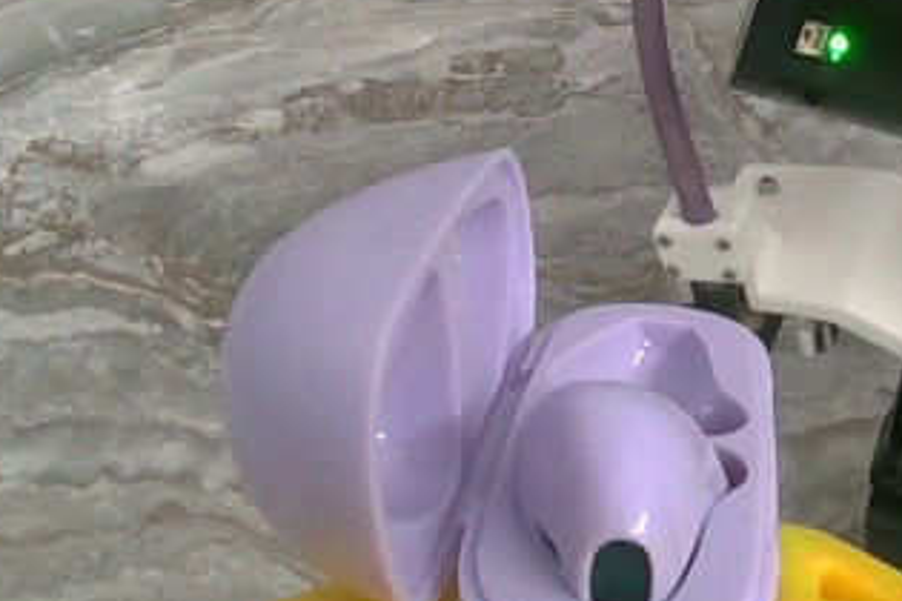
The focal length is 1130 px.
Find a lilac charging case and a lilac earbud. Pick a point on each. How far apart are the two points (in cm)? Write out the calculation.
Lilac charging case: at (388, 364), depth: about 6.6 cm
Lilac earbud: at (617, 473), depth: about 6.8 cm
Difference across the image: about 1.5 cm
Depth difference = 6.8 - 6.6 = 0.2 cm
Straight-line distance = sqrt(difference across the image^2 + depth difference^2) = sqrt(1.5^2 + 0.2^2) = 1.5 cm
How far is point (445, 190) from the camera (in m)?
0.08
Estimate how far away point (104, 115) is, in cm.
41.7
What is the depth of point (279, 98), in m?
0.44
